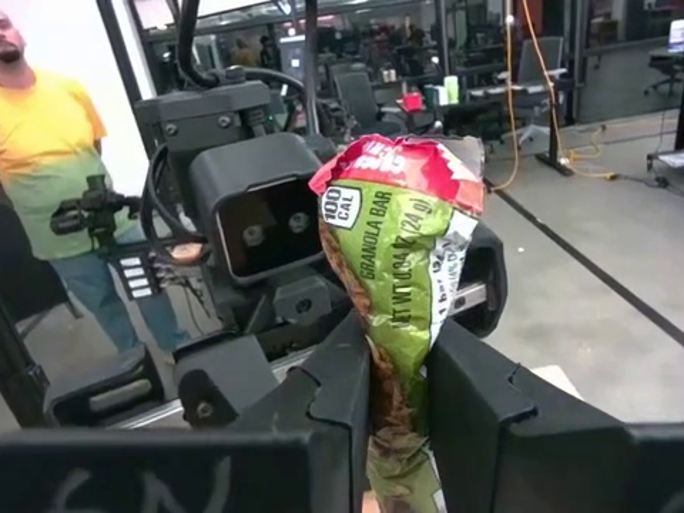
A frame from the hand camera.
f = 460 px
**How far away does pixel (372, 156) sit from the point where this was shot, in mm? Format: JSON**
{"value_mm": 77}

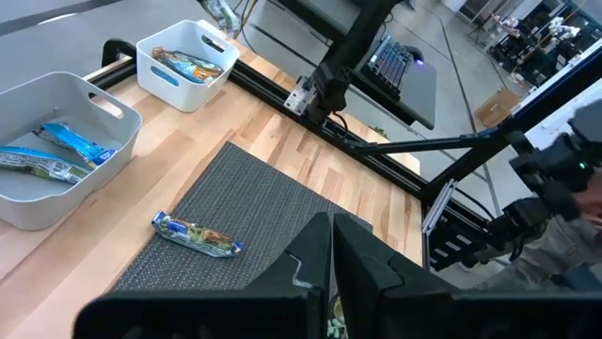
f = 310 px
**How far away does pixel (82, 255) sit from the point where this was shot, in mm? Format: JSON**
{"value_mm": 378}

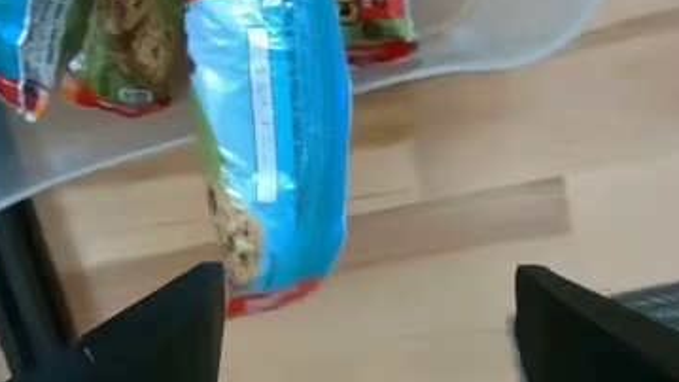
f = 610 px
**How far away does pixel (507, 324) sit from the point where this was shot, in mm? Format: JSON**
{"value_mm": 245}

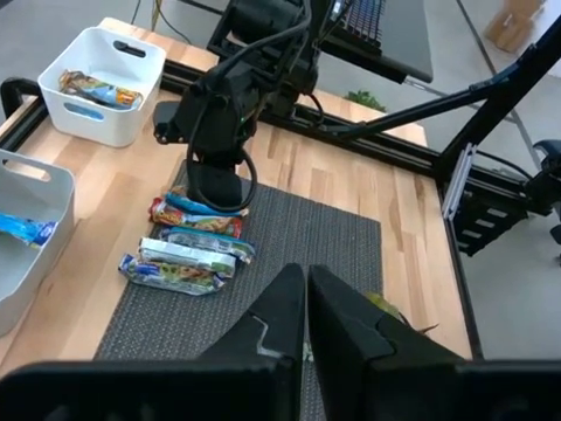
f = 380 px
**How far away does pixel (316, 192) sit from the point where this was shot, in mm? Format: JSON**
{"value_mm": 673}

